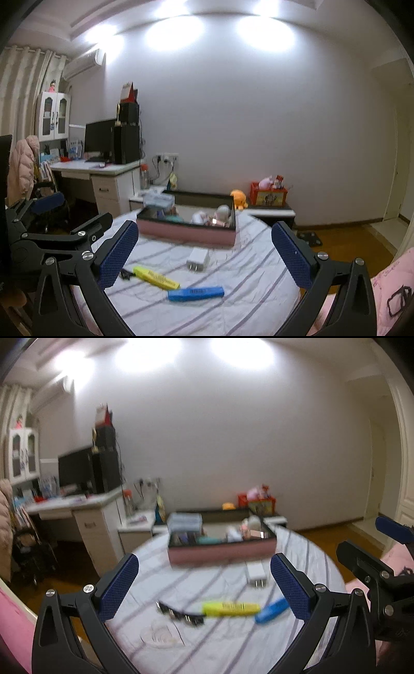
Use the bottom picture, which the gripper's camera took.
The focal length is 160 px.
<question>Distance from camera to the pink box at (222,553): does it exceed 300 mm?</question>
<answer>yes</answer>
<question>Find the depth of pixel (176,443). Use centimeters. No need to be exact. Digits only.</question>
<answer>137</answer>
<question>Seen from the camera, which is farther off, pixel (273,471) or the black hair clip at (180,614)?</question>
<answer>pixel (273,471)</answer>
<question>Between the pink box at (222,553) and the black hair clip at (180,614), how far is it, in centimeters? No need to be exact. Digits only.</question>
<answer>19</answer>
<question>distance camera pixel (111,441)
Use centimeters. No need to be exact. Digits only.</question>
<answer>115</answer>
